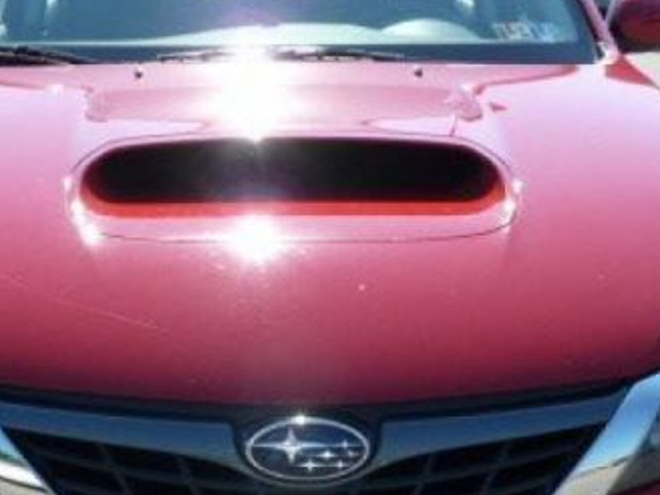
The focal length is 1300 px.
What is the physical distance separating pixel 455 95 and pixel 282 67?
1.28 feet

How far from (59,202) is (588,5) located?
1.64 meters

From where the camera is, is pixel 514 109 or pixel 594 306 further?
pixel 514 109

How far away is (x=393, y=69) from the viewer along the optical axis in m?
2.78

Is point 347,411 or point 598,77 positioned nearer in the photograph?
point 347,411

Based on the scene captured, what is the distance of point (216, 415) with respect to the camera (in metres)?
1.64

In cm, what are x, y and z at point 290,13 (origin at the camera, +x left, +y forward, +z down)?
(9, 305, -54)

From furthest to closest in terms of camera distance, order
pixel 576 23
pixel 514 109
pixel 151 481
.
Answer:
pixel 576 23 → pixel 514 109 → pixel 151 481

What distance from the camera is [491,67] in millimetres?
2838

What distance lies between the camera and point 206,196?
206 cm

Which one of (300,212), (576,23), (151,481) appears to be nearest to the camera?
(151,481)

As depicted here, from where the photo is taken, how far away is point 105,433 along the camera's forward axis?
5.36 ft

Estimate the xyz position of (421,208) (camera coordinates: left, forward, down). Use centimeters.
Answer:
(-14, 204, -6)

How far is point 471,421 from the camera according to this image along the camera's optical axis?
167 cm

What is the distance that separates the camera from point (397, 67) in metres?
2.80

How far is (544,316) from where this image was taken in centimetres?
178

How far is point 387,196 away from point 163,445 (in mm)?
651

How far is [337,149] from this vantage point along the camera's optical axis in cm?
221

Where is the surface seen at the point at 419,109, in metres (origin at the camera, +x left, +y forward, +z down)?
(-0.16, 2.44, -0.25)

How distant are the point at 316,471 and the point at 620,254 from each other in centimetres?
60

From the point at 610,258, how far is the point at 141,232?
2.26 feet

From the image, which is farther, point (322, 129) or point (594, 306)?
point (322, 129)

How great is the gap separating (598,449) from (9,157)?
110cm
